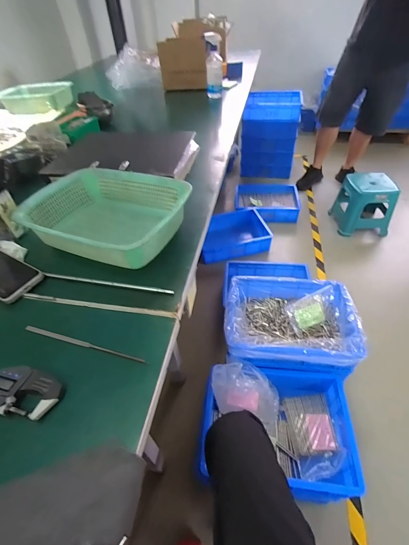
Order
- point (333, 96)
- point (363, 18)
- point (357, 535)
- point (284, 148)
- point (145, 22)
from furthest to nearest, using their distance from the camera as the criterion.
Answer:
point (145, 22) > point (284, 148) > point (333, 96) > point (363, 18) > point (357, 535)

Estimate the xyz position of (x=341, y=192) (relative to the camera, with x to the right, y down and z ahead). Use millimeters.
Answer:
(784, -455, 1584)

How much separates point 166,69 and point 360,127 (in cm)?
119.6

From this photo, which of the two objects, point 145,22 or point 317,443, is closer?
point 317,443

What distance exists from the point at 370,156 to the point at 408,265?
41.20 inches

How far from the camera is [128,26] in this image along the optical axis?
6.616ft

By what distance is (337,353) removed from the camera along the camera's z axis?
2.602 ft

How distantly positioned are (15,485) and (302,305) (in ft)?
2.792

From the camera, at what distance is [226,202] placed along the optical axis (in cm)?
214.3

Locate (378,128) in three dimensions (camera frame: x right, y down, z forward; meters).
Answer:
(1.018, -0.842, 1.620)

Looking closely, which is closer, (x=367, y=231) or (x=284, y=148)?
(x=367, y=231)

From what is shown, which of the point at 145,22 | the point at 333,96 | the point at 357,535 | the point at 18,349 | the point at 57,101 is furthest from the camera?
the point at 145,22

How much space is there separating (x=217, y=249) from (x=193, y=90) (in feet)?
2.519

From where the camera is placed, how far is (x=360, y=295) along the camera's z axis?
167.1cm

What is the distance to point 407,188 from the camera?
6.021 ft

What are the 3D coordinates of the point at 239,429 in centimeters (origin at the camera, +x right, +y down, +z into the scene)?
(6.7, 29.7, 52.4)

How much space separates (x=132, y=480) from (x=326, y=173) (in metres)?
2.050

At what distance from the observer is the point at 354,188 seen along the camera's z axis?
1.450m

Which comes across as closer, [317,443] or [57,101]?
[317,443]

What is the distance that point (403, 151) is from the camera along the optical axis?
2.119 metres

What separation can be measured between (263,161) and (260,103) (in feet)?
1.162

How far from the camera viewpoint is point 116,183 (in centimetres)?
58.7

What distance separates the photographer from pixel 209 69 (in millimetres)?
1112
